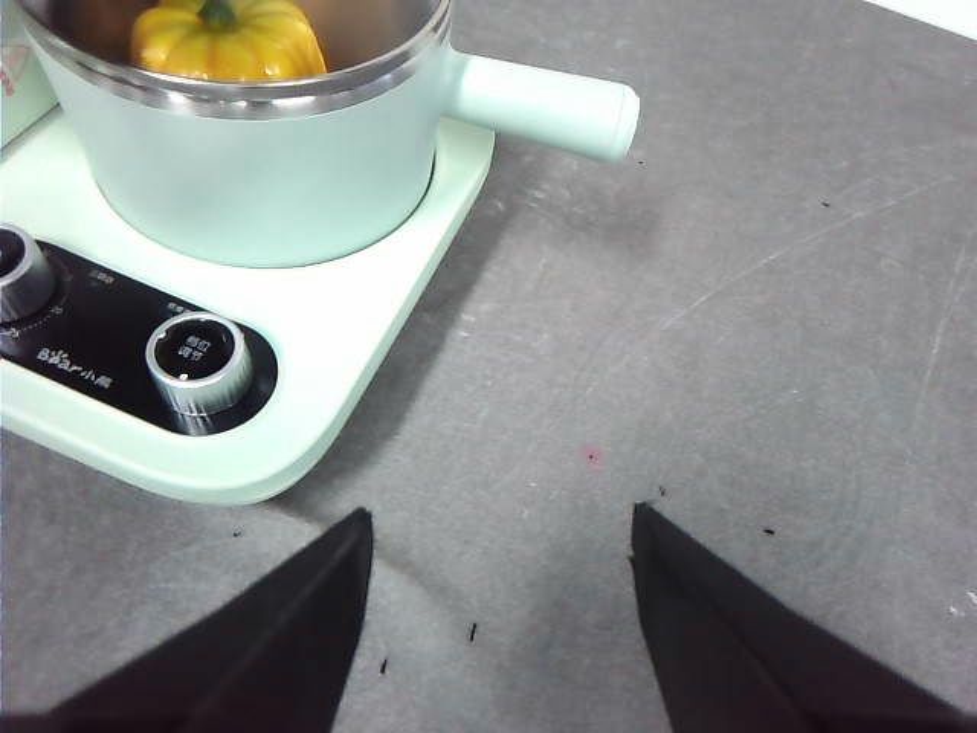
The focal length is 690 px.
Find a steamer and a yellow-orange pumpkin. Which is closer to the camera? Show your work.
Steamer: at (258, 185), depth ≈ 25.4 cm
Yellow-orange pumpkin: at (231, 38), depth ≈ 28.8 cm
Depths: 25.4 < 28.8
Answer: steamer
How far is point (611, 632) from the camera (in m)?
0.293
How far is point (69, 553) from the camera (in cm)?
27.3
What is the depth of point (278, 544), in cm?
28.9
